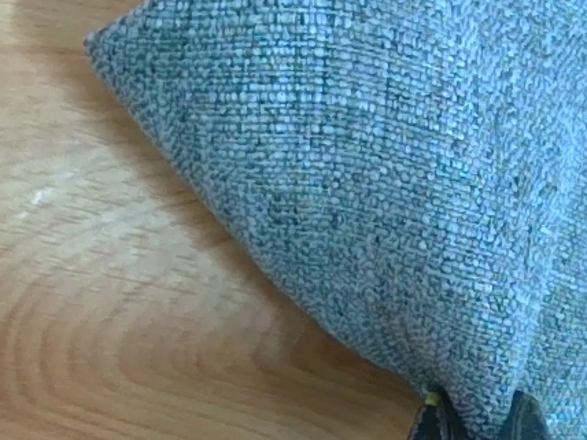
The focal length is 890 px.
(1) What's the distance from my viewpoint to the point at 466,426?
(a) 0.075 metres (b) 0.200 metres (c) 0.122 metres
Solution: (c)
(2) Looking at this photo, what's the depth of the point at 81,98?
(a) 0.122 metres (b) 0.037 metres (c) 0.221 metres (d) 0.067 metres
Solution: (a)
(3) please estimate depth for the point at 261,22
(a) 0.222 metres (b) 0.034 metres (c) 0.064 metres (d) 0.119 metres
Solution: (d)
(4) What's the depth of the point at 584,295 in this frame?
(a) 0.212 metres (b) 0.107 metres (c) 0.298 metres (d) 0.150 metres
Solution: (d)
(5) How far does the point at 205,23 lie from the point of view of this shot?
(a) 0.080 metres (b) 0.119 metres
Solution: (b)
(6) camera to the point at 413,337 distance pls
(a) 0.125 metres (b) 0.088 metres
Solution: (a)
